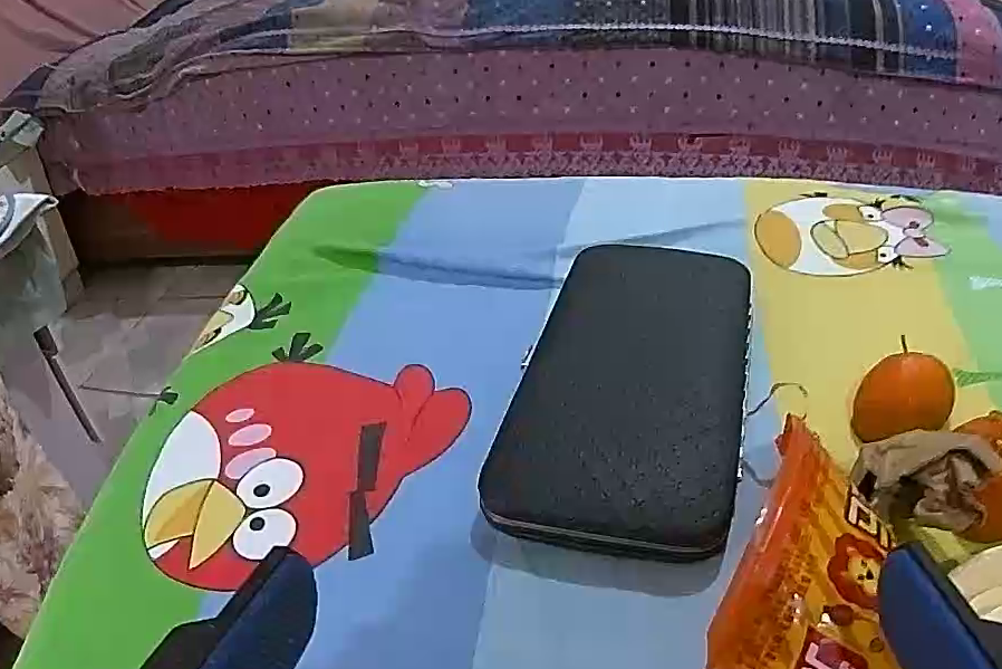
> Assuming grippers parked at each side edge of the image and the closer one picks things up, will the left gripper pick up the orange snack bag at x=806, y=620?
No.
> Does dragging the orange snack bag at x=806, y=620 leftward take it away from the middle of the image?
No.
